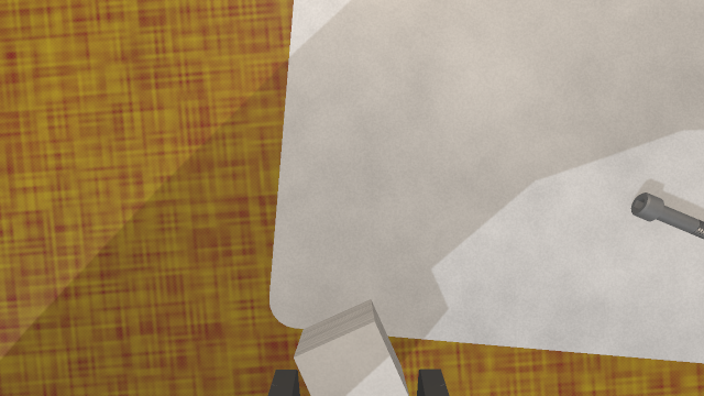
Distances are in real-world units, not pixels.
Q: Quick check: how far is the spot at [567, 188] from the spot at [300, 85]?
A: Roughly 0.107 metres in a straight line.
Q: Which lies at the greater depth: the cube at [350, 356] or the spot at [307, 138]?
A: the spot at [307, 138]
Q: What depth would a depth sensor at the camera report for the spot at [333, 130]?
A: 0.169 metres from the camera.
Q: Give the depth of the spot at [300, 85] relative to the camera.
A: I'd say 0.168 metres.
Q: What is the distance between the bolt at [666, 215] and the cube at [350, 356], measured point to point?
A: Just about 0.123 metres.
